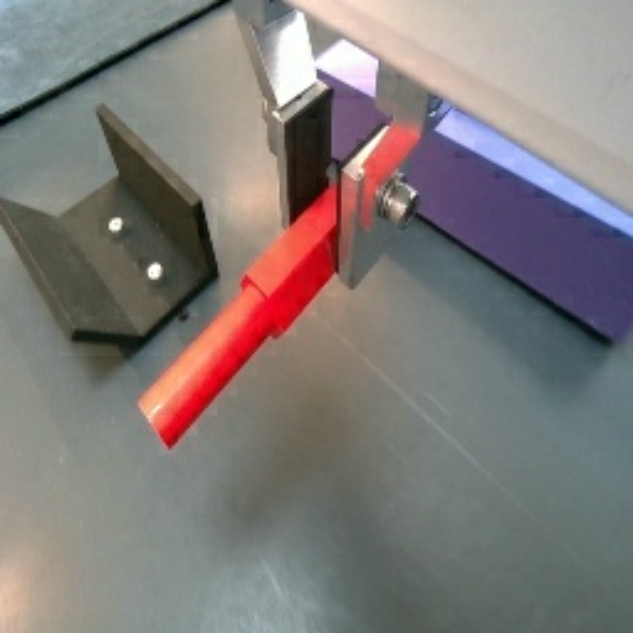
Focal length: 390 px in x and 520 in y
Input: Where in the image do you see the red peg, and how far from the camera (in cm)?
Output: (243, 349), 13.2 cm
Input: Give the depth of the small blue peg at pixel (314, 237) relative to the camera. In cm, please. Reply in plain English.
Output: I can't tell, because I don't see any small blue peg.
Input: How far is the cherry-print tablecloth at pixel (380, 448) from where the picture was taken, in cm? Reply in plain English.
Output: I can't tell, because I don't see any cherry-print tablecloth.
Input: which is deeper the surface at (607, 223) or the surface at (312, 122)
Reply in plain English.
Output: Out of the surface at (607, 223) and the surface at (312, 122), the one further from the camera is the surface at (607, 223).
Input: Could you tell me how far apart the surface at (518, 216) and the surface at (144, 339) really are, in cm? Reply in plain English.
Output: The estimated distance from the surface at (144, 339) to the surface at (518, 216) is 22.5 cm.
